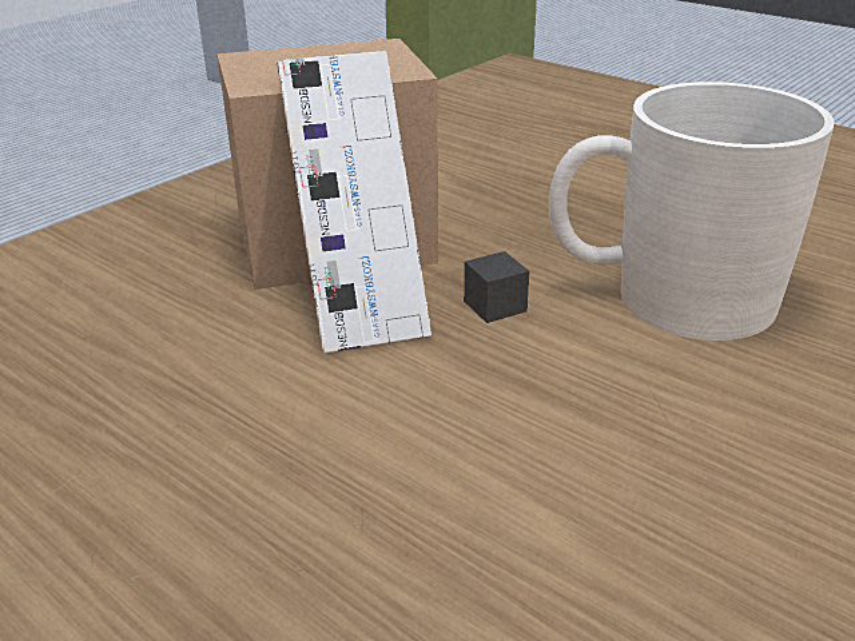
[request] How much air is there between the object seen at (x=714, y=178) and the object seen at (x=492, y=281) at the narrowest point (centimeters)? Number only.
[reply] 2.5
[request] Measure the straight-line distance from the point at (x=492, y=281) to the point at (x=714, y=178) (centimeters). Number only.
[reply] 12.3
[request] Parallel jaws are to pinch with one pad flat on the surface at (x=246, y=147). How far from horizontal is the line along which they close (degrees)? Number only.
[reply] 0
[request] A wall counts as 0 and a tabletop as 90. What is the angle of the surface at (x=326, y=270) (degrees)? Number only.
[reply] 34
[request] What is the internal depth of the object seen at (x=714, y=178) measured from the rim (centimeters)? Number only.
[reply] 10.5
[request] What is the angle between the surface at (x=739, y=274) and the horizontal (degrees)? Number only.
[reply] 87
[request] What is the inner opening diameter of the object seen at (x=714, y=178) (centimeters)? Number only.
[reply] 8.8
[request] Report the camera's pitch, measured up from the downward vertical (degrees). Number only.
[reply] 57
